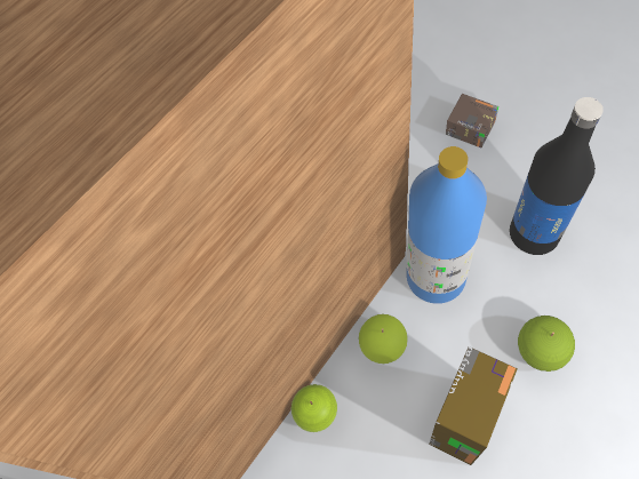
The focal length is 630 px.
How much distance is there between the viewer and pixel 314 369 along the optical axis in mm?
847

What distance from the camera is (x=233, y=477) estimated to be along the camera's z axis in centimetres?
79.5

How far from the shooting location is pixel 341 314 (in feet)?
2.661

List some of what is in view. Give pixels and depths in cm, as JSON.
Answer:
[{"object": "box", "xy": [471, 120], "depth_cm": 98.0}, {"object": "bottle", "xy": [444, 226], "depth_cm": 68.7}]

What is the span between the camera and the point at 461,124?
97.9 centimetres

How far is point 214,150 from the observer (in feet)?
1.250

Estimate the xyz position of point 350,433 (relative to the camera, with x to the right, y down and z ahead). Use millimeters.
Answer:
(42, 255, 832)

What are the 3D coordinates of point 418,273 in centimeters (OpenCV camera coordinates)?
(13.3, 4.5, 82.9)

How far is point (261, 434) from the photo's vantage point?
31.37 inches

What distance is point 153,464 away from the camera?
22.17 inches

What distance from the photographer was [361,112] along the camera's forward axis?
1.732 feet
